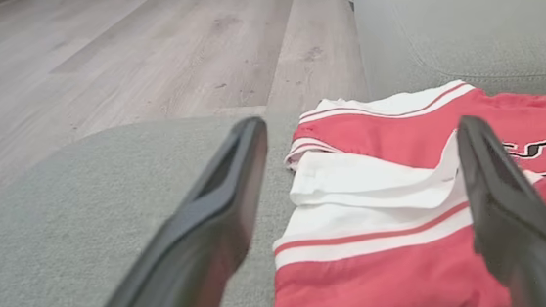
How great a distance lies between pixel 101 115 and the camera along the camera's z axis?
1327 mm

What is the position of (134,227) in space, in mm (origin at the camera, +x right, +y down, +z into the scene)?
(-82, 43, 314)

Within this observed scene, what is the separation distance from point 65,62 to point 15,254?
1.550 metres

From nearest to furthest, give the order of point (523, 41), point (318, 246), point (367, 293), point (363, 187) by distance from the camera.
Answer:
point (367, 293) → point (318, 246) → point (363, 187) → point (523, 41)

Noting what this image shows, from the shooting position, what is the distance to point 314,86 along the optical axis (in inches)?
52.89

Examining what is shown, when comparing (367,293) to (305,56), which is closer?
(367,293)

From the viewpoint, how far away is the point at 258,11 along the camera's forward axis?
6.795ft

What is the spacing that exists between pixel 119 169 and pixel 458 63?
40.7cm

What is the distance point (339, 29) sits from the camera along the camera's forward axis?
176.6 centimetres

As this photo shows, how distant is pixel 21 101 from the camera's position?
1.461m

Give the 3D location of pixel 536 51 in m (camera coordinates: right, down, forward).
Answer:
(0.331, -0.127, 0.549)

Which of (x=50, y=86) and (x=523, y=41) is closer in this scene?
(x=523, y=41)

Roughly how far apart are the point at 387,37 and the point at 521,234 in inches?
28.90

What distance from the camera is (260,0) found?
225.7 cm

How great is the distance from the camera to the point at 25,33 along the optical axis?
2054 mm

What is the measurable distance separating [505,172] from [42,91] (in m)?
1.601

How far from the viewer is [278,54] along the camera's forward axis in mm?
1596

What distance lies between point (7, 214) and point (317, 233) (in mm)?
234

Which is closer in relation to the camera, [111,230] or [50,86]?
[111,230]

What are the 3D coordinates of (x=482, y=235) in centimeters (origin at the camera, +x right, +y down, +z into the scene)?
(3.9, 1.5, 8.6)

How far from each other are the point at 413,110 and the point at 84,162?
0.880ft

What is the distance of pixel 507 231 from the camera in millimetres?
78

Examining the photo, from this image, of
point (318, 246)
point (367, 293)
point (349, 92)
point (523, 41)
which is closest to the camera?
point (367, 293)
